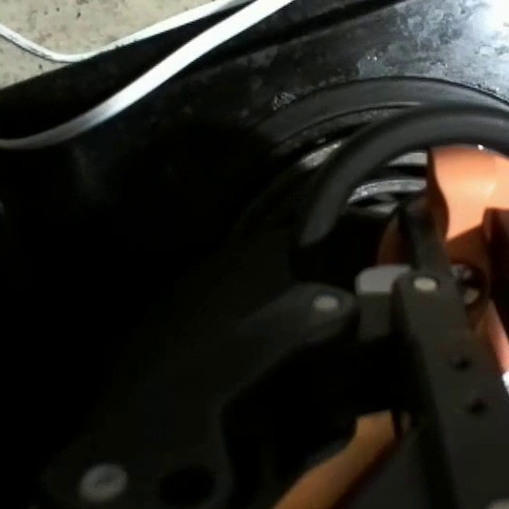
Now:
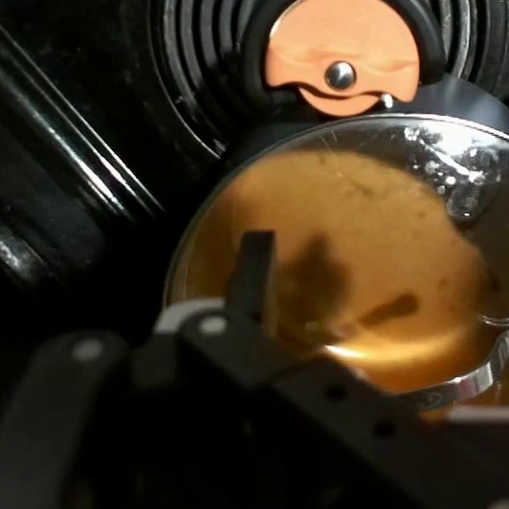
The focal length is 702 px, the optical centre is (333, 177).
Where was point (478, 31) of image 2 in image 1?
out of view
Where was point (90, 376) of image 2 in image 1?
on the gripper
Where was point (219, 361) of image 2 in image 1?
on the gripper
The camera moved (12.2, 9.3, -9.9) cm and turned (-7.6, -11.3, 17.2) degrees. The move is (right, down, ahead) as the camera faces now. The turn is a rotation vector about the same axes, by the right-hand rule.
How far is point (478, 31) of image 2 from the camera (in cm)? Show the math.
Match in image 1: out of view, so can't triangulate
Depth by eye: about 43.3 cm
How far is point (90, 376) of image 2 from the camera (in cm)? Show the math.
Match in image 1: it moves with the camera, so can't triangulate
Depth by eye: about 10.1 cm
